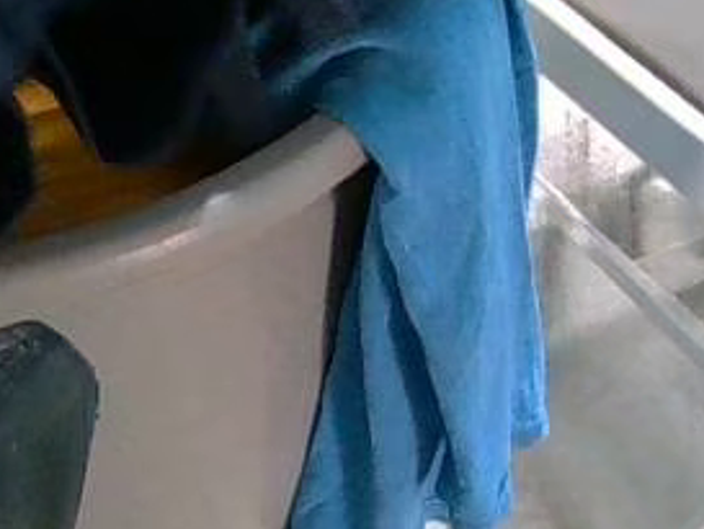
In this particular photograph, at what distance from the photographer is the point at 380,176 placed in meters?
0.298

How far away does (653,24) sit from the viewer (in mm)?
574

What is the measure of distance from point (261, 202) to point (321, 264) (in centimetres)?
5.5

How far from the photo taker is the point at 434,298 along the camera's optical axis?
32.9cm

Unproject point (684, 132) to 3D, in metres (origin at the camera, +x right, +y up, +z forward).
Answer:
(0.163, 0.064, 0.524)

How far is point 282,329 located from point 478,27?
11.2 cm

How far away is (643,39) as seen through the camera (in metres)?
0.566

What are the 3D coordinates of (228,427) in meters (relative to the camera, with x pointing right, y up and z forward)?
(-0.045, -0.058, 0.371)

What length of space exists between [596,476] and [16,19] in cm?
76.1

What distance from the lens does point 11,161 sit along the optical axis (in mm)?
202

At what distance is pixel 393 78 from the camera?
289mm

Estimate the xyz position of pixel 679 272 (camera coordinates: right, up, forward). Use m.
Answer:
(0.312, -0.009, 1.013)

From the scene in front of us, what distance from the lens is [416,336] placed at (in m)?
0.347

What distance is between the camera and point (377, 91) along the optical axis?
0.942ft

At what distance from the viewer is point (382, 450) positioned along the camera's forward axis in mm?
386

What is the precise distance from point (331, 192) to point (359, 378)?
0.092 m

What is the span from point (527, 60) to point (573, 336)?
2.107 ft
